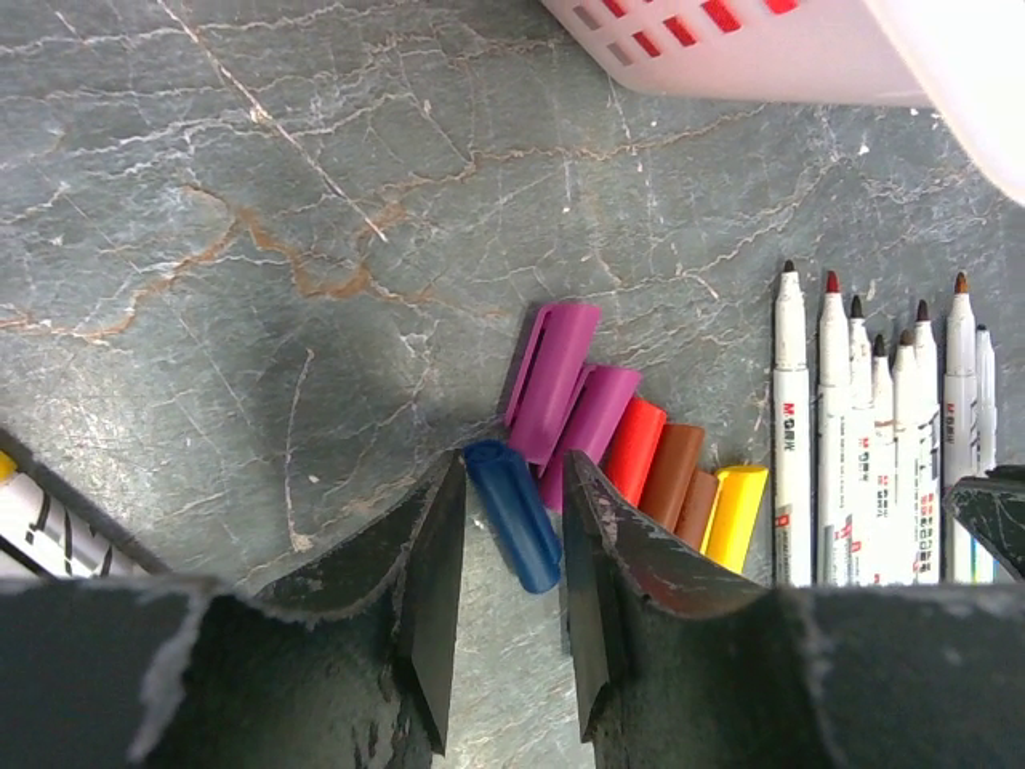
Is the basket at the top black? No, it's white or pale pink.
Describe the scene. A dark gripper reaches over a grey, marble-patterned surface towards a group of colourful pen caps. Uncapped white markers are lined up on the right, and part of a plastic basket with slots shows at the top right. Another white object with dark markings is partly visible at the lower left.
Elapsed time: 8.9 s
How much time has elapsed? 8.9 seconds
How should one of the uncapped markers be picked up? Grip it gently around the white barrel and keep clear of the inked tip.
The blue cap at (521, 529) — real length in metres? 0.042 m
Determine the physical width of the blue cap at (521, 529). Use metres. 0.014 m
